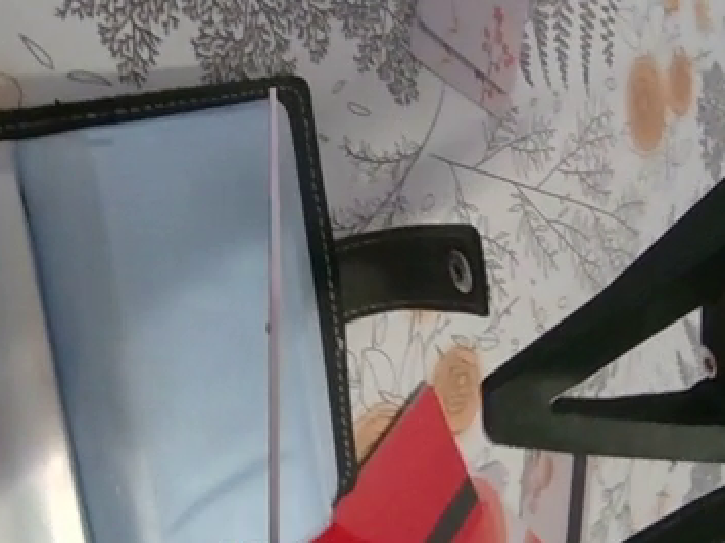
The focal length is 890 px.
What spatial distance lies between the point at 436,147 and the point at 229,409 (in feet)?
0.37

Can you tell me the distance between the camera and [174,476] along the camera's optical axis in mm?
165

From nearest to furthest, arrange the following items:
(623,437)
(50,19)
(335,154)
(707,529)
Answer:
(707,529) < (50,19) < (623,437) < (335,154)

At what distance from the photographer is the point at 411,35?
246 millimetres

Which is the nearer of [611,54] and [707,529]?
[707,529]

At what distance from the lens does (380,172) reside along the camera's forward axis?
237 mm

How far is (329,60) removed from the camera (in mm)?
220

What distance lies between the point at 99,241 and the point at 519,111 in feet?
0.59

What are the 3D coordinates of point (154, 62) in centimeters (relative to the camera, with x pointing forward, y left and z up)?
(17.6, 4.3, 4.3)

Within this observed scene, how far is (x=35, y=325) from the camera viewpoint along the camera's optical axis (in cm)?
14.4

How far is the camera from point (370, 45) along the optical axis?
232mm

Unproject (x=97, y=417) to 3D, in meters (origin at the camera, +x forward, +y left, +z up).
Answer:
(0.153, 0.048, -0.026)

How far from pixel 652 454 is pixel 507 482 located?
0.347 ft

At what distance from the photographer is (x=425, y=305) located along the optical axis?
0.22 m

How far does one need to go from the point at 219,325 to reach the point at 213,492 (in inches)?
1.31

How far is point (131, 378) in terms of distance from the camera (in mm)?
156

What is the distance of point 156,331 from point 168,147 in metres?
0.03

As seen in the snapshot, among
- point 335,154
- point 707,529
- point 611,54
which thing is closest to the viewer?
point 707,529

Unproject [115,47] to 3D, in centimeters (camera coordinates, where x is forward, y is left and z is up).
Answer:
(16.9, 4.9, 4.4)

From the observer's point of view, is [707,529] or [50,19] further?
[50,19]

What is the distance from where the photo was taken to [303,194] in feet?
0.67

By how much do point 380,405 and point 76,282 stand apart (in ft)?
0.36

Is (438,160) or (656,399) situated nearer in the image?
(656,399)
